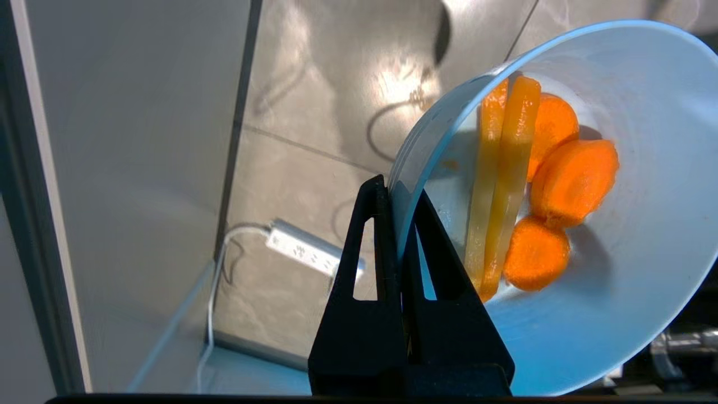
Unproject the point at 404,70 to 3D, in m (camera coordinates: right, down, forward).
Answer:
(0.070, -0.216, 0.575)

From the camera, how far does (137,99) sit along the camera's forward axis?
0.29 meters

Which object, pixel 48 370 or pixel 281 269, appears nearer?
pixel 48 370

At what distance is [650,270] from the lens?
0.13 m

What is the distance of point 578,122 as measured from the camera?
0.13 m

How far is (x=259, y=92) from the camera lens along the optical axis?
0.62 meters

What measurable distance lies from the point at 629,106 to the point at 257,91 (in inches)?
22.95

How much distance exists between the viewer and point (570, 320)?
147 mm

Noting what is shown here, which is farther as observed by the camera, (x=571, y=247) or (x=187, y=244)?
(x=187, y=244)

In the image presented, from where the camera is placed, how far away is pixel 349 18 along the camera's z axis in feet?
1.78

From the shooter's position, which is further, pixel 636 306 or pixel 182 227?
pixel 182 227

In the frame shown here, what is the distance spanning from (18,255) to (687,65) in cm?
33.0

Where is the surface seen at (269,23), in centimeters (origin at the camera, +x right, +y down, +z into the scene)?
(-13.8, -28.3, 55.6)

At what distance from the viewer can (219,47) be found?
0.41 metres

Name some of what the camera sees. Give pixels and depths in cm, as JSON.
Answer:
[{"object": "white power strip", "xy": [303, 253], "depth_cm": 76.1}]

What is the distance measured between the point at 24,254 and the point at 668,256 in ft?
1.11

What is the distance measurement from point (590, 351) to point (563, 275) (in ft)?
0.11

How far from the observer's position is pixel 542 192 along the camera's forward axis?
13.7 centimetres
